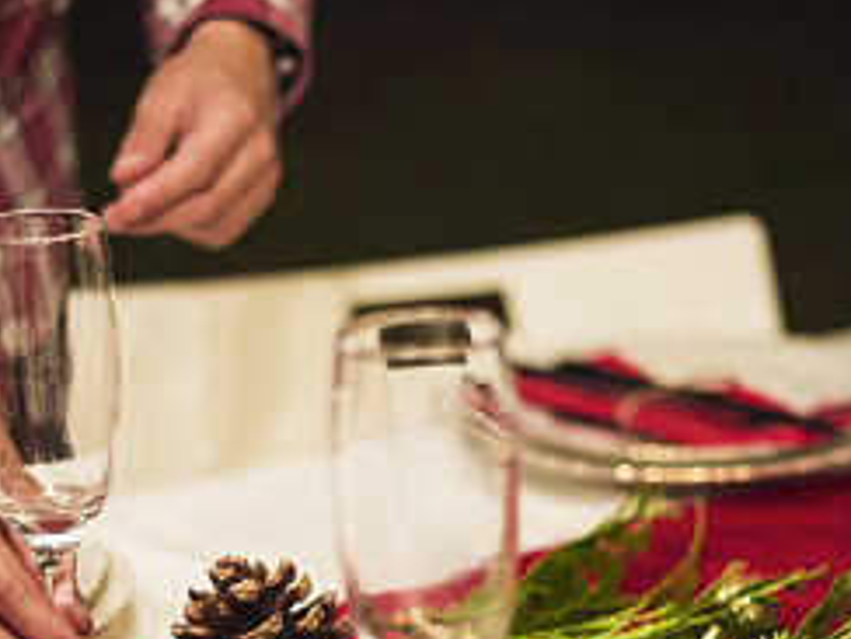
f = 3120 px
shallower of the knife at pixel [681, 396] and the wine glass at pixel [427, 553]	the wine glass
